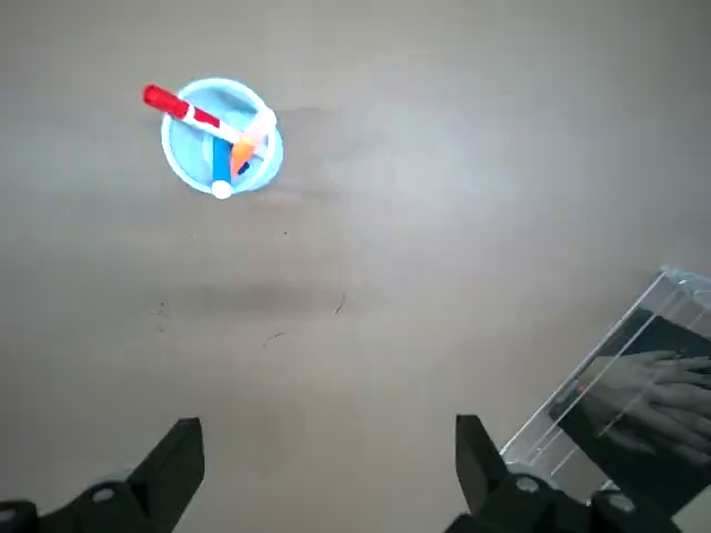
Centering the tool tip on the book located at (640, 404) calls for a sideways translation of 289 millimetres right.
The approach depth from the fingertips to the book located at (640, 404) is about 258 millimetres.
